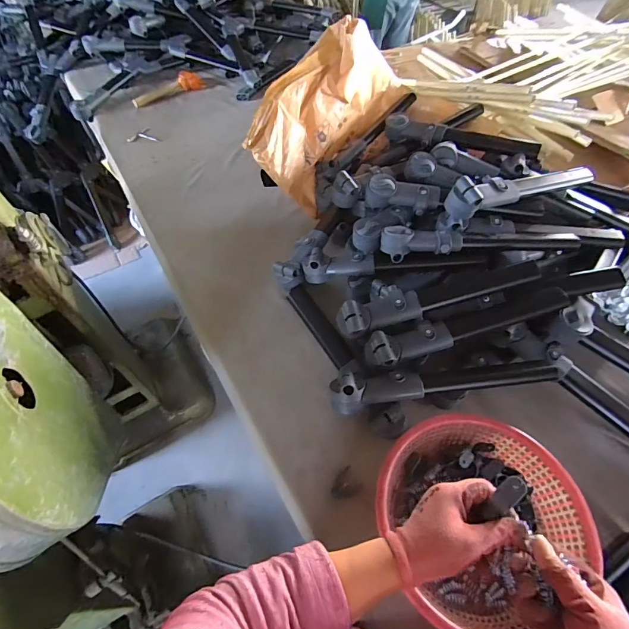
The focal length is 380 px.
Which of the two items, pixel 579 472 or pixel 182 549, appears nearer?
pixel 579 472

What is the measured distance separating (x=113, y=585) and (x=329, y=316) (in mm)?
723

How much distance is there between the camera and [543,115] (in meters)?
1.024

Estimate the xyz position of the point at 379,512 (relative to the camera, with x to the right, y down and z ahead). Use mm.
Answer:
(94, 288, 549)

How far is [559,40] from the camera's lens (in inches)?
53.21

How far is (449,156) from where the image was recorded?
89.4cm

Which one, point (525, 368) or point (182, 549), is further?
point (182, 549)

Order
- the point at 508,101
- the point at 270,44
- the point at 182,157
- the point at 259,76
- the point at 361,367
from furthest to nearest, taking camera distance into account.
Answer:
the point at 270,44, the point at 259,76, the point at 182,157, the point at 508,101, the point at 361,367

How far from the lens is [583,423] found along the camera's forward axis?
2.334 feet

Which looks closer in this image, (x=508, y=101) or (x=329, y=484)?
(x=329, y=484)

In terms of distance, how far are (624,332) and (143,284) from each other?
5.965 feet

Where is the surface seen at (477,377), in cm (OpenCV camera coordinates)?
(30.2, 11.8, 70.2)

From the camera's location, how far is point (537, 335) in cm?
76.7

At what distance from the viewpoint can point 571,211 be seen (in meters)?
0.873

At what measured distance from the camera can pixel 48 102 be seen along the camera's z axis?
174.9 cm

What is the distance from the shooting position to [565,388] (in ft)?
2.368

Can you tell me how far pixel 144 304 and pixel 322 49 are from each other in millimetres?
1280

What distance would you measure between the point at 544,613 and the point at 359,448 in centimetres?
35.3

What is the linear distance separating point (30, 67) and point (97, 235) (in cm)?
87.7

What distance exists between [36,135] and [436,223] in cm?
174.8

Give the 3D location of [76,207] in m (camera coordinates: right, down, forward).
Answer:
(-1.255, -0.563, 1.974)

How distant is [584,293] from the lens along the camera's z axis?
762 mm

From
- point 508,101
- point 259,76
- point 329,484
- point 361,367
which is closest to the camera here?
point 329,484
